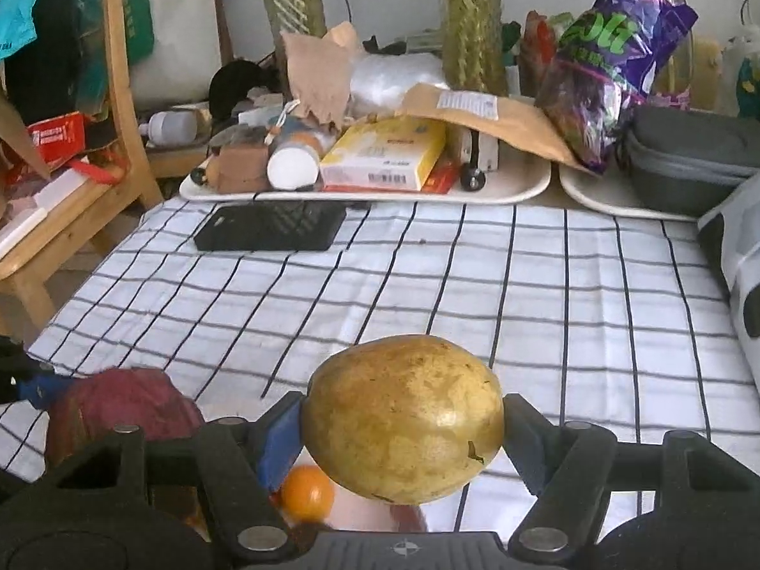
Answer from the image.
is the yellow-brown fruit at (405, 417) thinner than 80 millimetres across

Yes

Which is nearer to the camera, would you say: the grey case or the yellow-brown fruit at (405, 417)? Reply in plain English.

I'd say the yellow-brown fruit.

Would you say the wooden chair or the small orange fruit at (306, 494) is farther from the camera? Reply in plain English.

The wooden chair is the farther one.

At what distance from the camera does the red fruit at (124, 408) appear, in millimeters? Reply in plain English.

About 150 millimetres.

